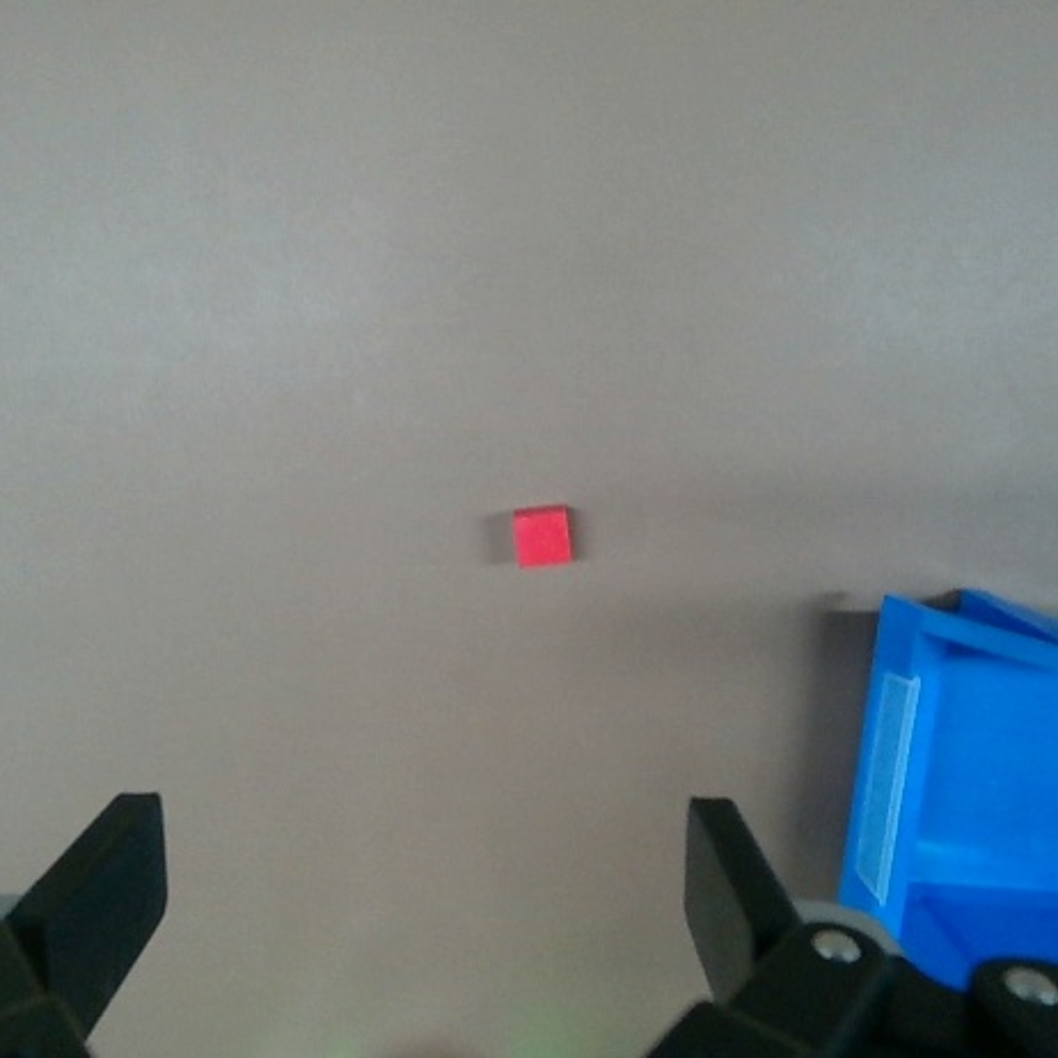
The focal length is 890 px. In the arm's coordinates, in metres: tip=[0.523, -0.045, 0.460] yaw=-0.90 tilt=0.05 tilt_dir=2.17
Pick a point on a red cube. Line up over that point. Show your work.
Red cube: pixel (539, 530)
Where the gripper would land: (501, 551)
Gap right in the image: about 0.026 m
Gap up in the image: about 0.017 m
Image right, in the arm's axes = (cos(yaw), sin(yaw)) = (cos(-0.90), sin(-0.90)) = (0.622, -0.783)
Image up, in the arm's axes = (-sin(yaw), cos(yaw)) = (0.783, 0.622)
Move = gap right * image right + gap up * image up = 0.026 * (0.622, -0.783) + 0.017 * (0.783, 0.622) = (0.029, -0.010) m
Goal = tip + move = (0.523, -0.045) + (0.029, -0.010) = (0.552, -0.055) m
Distance to move = sqrt(0.029^2 + (-0.010)^2) = 0.031 m
Already lined up (within 0.02 m)? 0.031 >= 0.02, so no
